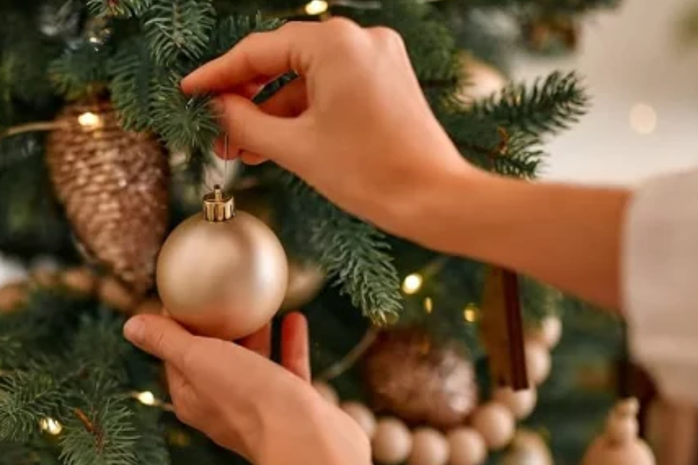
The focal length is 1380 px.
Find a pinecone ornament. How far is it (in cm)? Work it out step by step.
Position in the image: (111, 190)
Endpoints: (79, 101), (147, 289)
Span in pixels = √((147 − 79)² + (289 − 101)²) = 200 px
Actual span ≈ 10.1 cm
Distance = focal length × actual span ÷ span in pixels = 1380 × 10.1 ÷ 200 = 69.7 cm
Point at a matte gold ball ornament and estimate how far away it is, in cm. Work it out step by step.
Position in the image: (222, 271)
Endpoints: (216, 188), (230, 338)
Span in pixels = √((230 − 216)² + (338 − 188)²) = 151 px
Actual span ≈ 6.6 cm
Distance = focal length × actual span ÷ span in pixels = 1380 × 6.6 ÷ 151 = 60.3 cm
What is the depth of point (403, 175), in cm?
54.1
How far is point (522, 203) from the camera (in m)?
0.514
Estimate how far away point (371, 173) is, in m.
0.546
